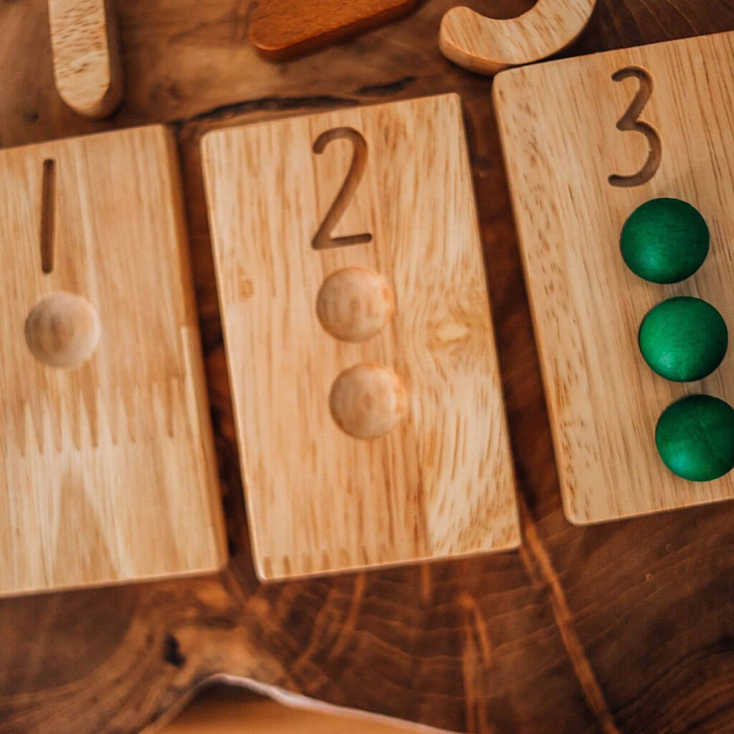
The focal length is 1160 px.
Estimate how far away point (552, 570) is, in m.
0.31
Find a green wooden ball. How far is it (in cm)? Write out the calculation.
Location: (664, 241)
Edges: (621, 252), (707, 228)
Size in the image = √((707 − 621)² + (252 − 228)²) = 89 px
Real size ≈ 2.2 cm
Distance from the camera = focal length × real size ÷ size in the image = 1160 × 2.2 ÷ 89 = 28.7 cm
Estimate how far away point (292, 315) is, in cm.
29.3
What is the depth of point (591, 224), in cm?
29.6
